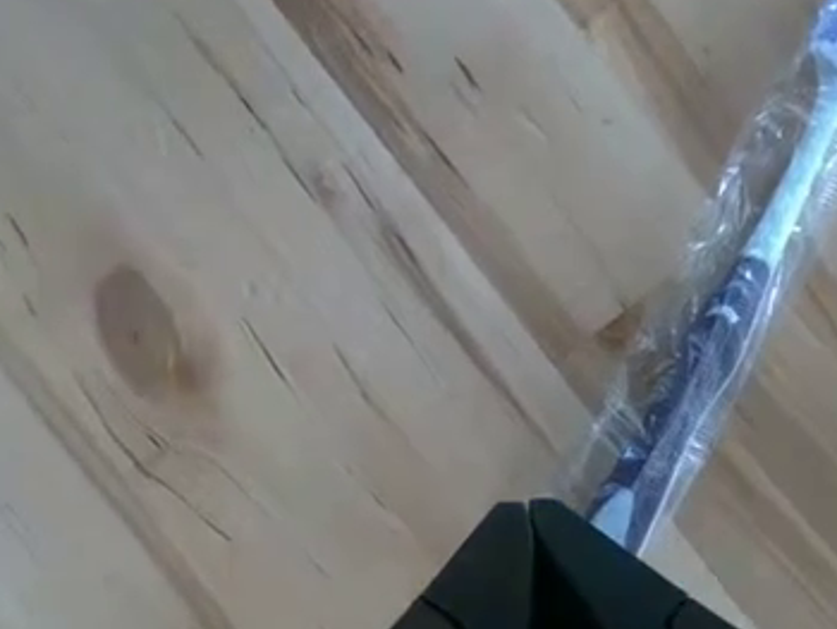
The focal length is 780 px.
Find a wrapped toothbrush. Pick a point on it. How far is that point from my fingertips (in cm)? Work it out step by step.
Where the fingertips would meet: pixel (540, 526), depth ≈ 10.9 cm
Wrapped toothbrush: pixel (735, 276), depth ≈ 14.5 cm
Ahead = object depth - fingertip depth = 14.5 - 10.9 = 3.6 cm
Right of the fingertips ≈ 4.0 cm
Down from the fingertips ≈ -4.1 cm
Distance = sqrt(ahead^2 + right^2 + down^2) = sqrt(3.6^2 + 4.0^2 + (-4.1)^2) = 6.8 cm
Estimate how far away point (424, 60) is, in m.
0.153
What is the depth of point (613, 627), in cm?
6.8
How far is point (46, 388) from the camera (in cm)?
16.6
